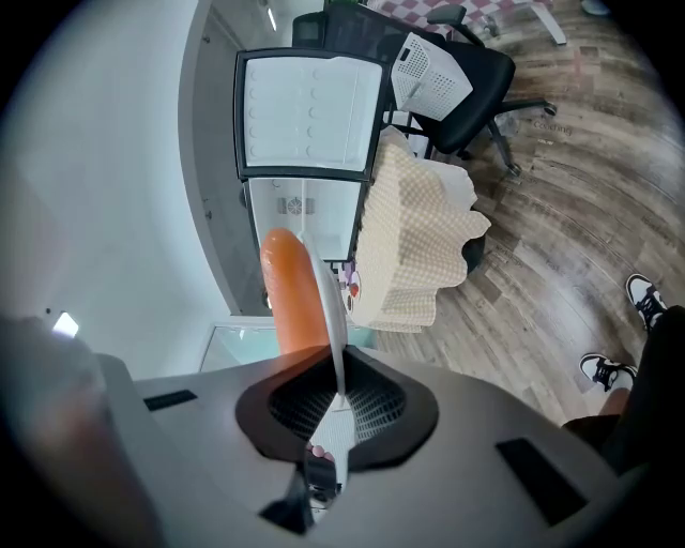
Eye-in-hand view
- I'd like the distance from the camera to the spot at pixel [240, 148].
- 346 millimeters
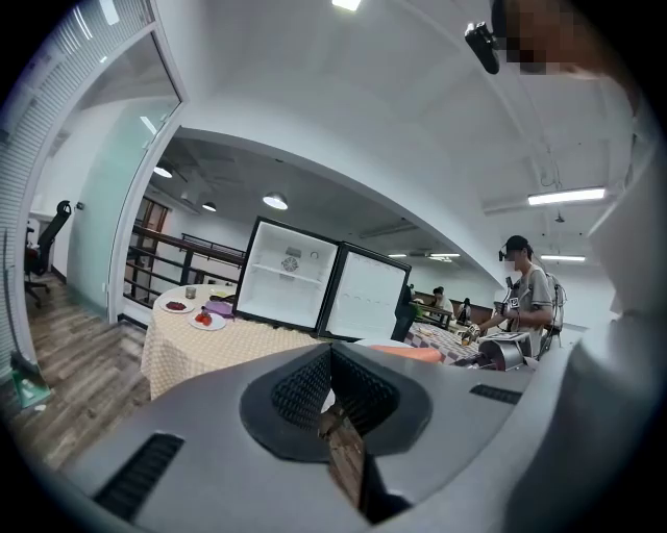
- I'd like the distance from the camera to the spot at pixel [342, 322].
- 675 millimeters
